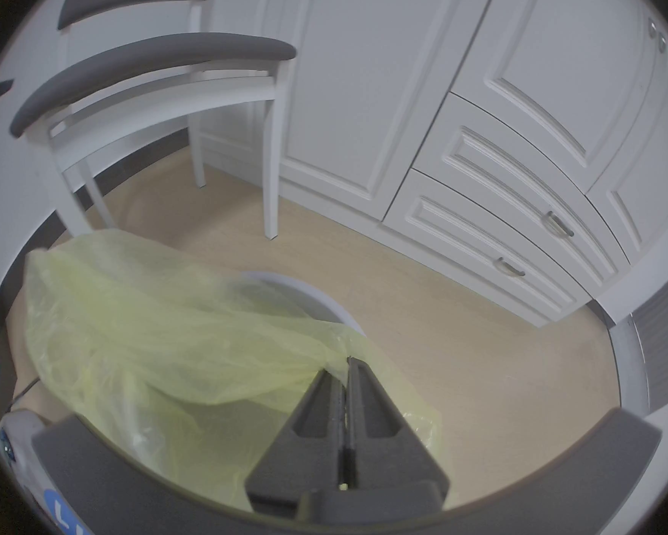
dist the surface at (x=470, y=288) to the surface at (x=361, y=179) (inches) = 19.7
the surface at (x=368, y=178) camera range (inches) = 18.3
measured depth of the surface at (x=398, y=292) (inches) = 20.5
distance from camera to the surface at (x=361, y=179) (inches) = 18.7
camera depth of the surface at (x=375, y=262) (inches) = 22.2
